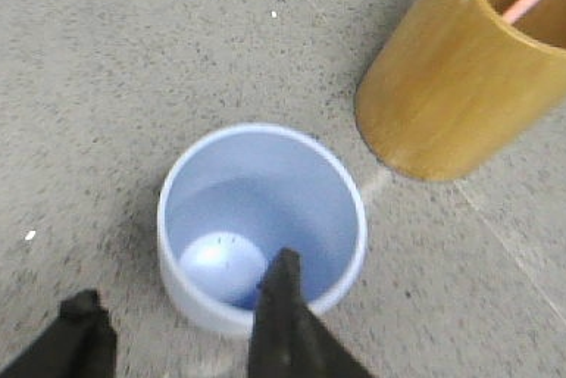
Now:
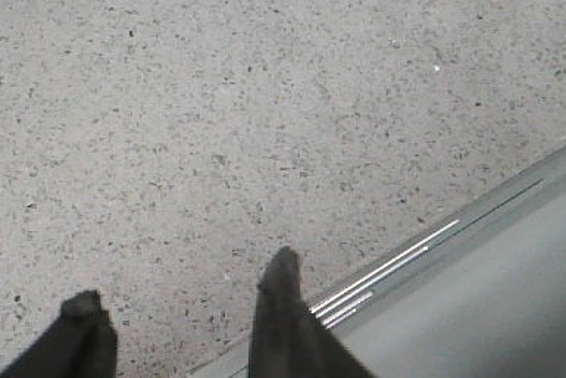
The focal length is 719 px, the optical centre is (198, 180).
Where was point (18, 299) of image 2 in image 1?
out of view
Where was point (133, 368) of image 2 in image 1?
out of view
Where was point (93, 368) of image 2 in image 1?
on the gripper
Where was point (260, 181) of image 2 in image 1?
out of view
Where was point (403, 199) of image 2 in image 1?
out of view
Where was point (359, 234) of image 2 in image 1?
out of view
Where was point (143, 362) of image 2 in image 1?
out of view
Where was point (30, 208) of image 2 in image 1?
out of view
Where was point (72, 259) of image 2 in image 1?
out of view
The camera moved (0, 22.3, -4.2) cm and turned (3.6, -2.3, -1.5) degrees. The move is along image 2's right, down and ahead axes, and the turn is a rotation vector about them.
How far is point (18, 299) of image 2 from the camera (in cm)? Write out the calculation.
Same point in image 1: out of view, so can't triangulate
Estimated depth ≈ 30.5 cm
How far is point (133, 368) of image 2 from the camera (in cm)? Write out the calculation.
Same point in image 1: out of view, so can't triangulate
Estimated depth ≈ 29.6 cm
